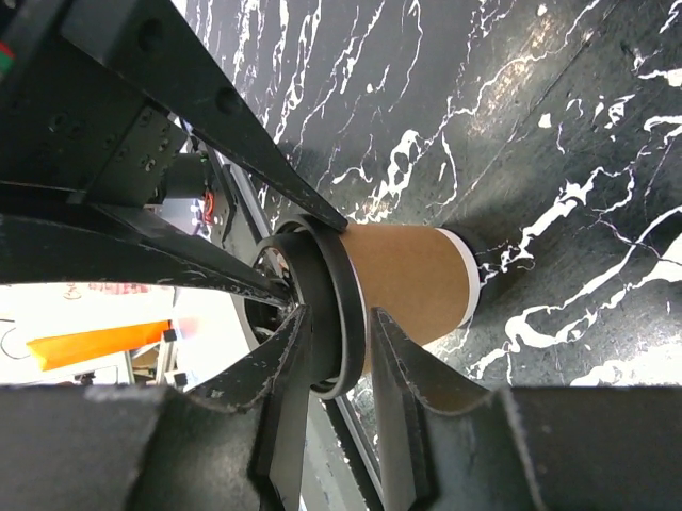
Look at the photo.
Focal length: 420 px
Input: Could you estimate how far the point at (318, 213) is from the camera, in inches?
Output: 6.7 inches
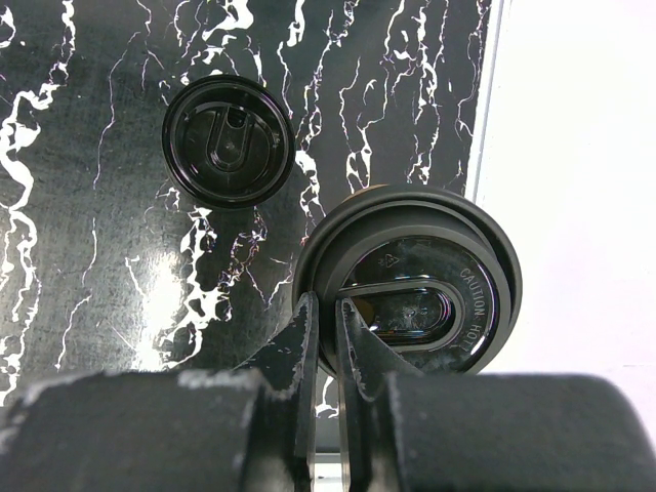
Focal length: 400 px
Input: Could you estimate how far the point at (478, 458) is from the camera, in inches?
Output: 1.2 inches
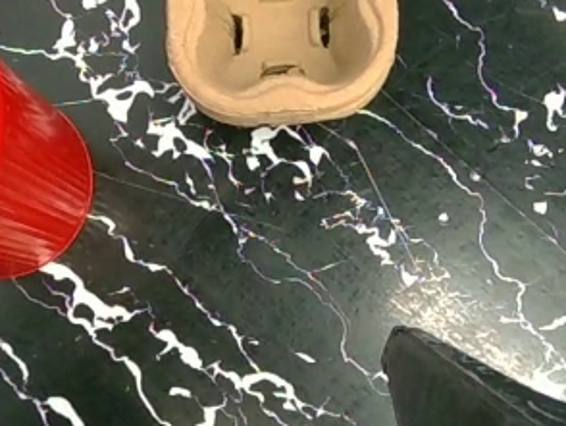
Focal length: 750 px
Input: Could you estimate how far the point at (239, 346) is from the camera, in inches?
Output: 15.7 inches
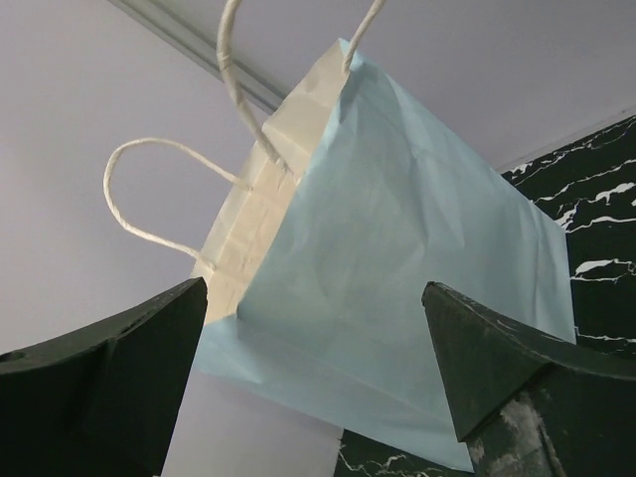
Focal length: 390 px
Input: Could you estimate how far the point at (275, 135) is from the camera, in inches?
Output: 12.9 inches
